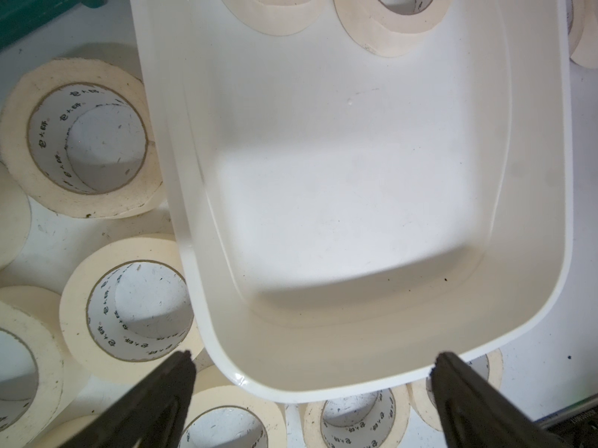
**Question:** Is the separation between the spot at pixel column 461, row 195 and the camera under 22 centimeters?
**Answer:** nope

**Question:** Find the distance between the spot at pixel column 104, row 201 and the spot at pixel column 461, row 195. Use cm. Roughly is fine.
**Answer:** 36

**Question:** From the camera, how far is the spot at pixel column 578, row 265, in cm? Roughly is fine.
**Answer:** 32

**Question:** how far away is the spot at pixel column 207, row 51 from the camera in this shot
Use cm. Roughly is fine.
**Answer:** 24

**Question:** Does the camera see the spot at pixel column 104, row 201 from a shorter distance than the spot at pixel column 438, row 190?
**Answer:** yep

